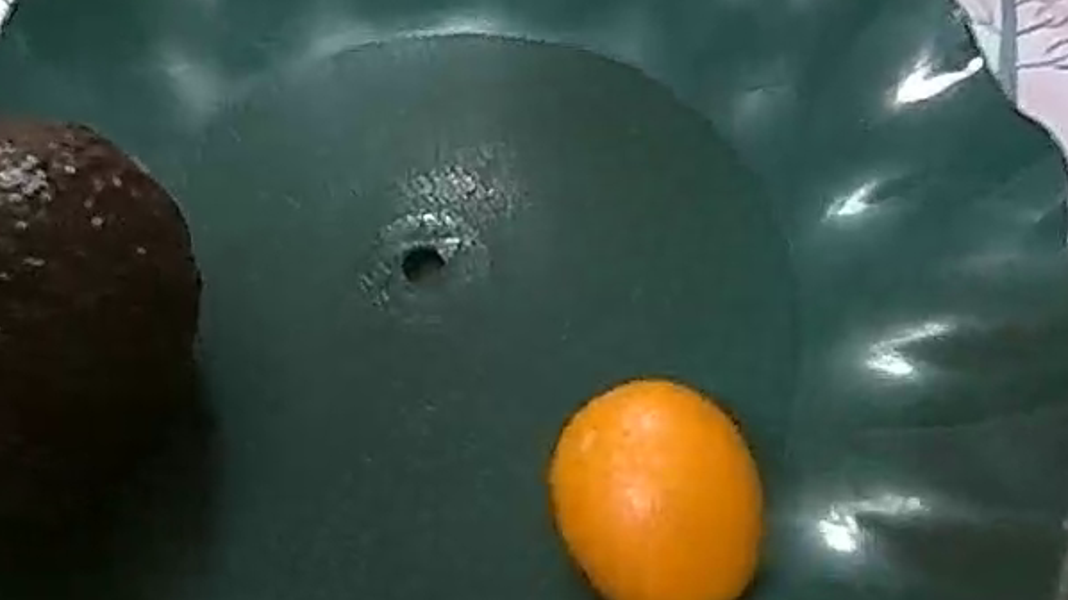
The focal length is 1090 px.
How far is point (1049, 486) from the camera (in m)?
0.162
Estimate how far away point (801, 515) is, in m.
0.177
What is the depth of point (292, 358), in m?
0.198
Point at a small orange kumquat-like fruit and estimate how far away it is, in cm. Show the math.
Pixel: (656, 500)
Opposite edges: (549, 503), (765, 503)
Size in pixels = 765 - 549 = 216 px
Physical size: about 3.2 cm
Distance = focal length * physical size / size in pixels = 1090 * 3.2 / 216 = 16.1 cm
